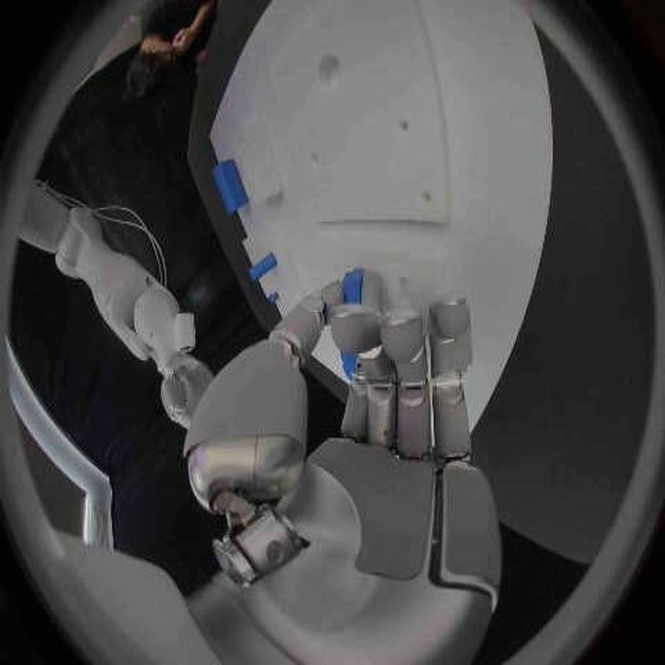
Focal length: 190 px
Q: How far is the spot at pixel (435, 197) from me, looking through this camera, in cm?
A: 8.2cm
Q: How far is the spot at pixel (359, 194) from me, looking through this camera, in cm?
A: 11.2cm
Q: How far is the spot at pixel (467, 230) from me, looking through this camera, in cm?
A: 8.3cm
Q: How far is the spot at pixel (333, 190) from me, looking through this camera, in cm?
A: 12.5cm
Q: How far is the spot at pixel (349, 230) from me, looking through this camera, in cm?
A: 14.2cm
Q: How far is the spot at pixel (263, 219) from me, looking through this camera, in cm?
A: 23.1cm
